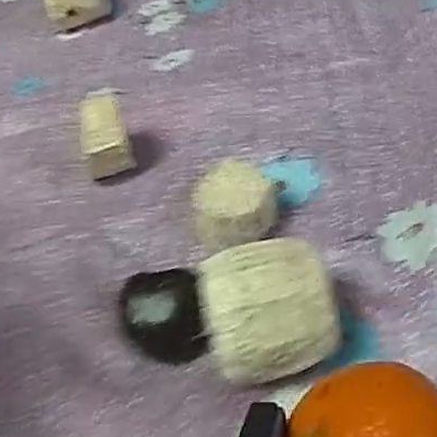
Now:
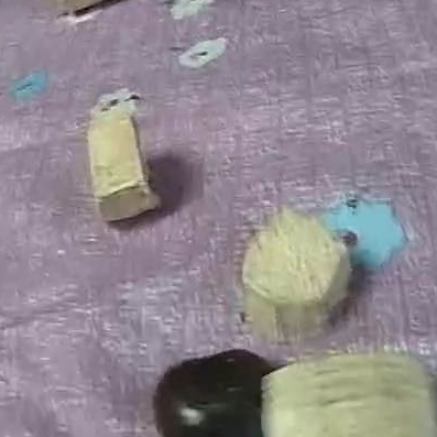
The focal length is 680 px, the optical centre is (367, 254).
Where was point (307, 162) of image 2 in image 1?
[249, 132]
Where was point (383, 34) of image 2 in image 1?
[316, 42]
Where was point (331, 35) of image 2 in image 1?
[276, 45]
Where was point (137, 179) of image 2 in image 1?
[117, 141]
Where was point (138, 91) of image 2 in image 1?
[118, 88]
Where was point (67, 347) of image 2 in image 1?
[59, 263]
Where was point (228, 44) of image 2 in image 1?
[192, 53]
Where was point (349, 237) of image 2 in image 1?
[279, 183]
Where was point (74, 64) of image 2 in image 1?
[65, 70]
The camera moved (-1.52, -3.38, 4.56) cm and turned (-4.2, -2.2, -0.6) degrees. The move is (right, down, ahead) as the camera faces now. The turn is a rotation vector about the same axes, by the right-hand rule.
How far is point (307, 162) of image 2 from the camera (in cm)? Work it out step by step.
Match in image 1: (249, 132)
Lens distortion: small
Without the rotation = (249, 132) rotated by (4.2, 2.2, 0.6) degrees = (276, 80)
Disparity in y = 80 - 162 = -82 px
Pixels from centre = 80 - 254 = -174 px
Depth = (focal length * move down - pixels from centre * move ahead) / disparity = (680 * (-3.38) - (-174) * 4.56) / (-82) = (-2298.4 - (-793.44)) / (-82) = -1504.96 / (-82) = 18.4 cm
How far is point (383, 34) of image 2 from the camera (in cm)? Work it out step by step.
Match in image 1: (316, 42)
Lens distortion: too large to triangulate
Estimated depth ~ 21.9 cm
